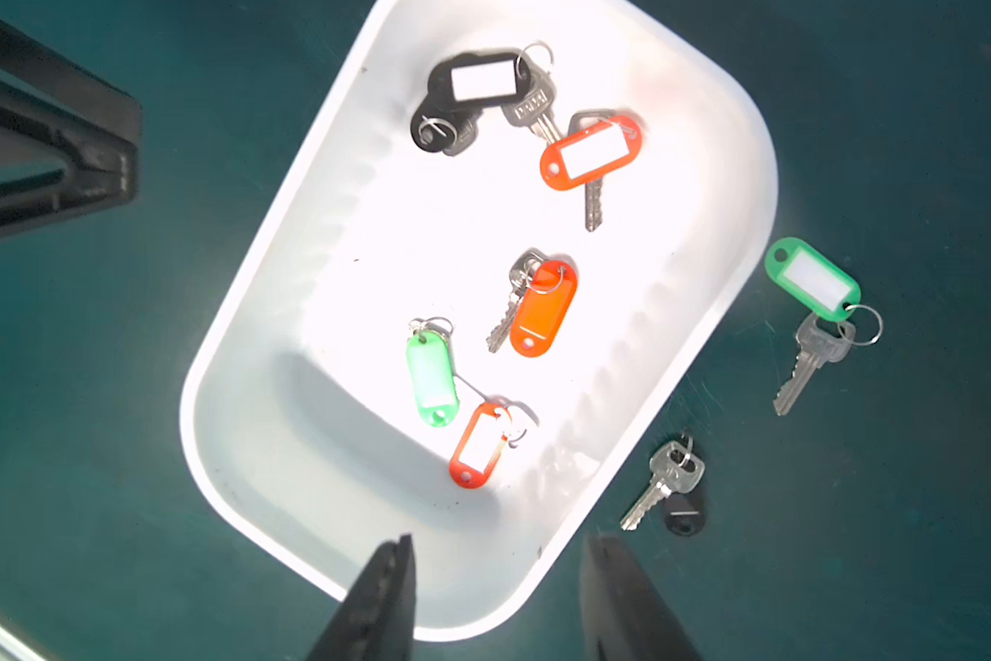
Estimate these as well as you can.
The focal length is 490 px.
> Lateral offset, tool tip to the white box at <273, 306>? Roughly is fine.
10 cm to the left.
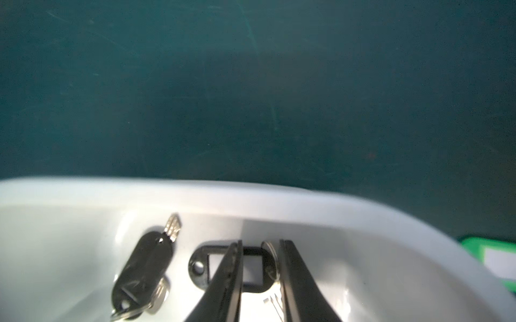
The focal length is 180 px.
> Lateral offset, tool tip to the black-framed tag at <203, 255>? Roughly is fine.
3 cm to the left.
